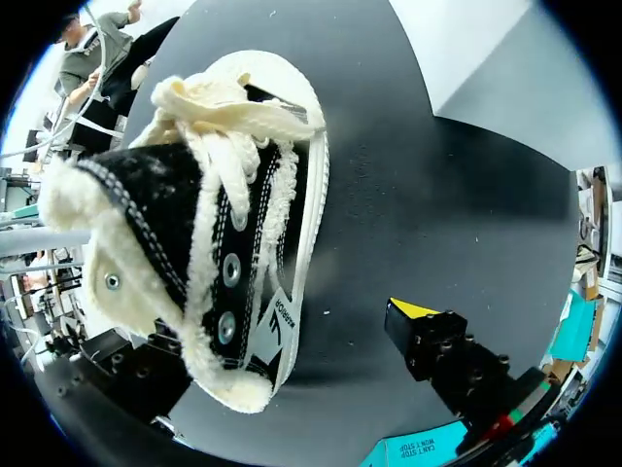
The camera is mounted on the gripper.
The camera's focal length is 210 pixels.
(1) distance the surface at [312, 82] and the surface at [383, 68]
Answer in a sentence.
Solution: The real-world distance between the surface at [312, 82] and the surface at [383, 68] is approximately 64 mm.
(2) Under 60 mm from the camera, the surface at [383, 68]?
Solution: No.
(3) From the camera, how far is the surface at [312, 82]? Answer in a sentence.
Solution: The estimated depth of the surface at [312, 82] from the camera is 133 mm.
(4) Based on this photo, what's the distance between the surface at [407, 383] and the surface at [338, 193]? Answer in a sentence.
Solution: From the surface at [407, 383] to the surface at [338, 193] it is 185 mm.
(5) Tell me the distance from the viewpoint to the surface at [338, 193]. Answer in a sentence.
Solution: Judging by eye, the surface at [338, 193] is 136 mm from the camera.
(6) how far the surface at [402, 300] from the surface at [337, 132]
Answer in a sentence.
Solution: The 3D distance between the surface at [402, 300] and the surface at [337, 132] comes to 131 mm.
(7) At what distance from the camera does the surface at [402, 300] appear? Answer in a sentence.
Solution: The image puts the surface at [402, 300] at a depth of 136 mm.
(8) Give me the range from the camera to the surface at [407, 383]. Answer in a sentence.
Solution: Measured from the camera, the surface at [407, 383] is 139 mm away.
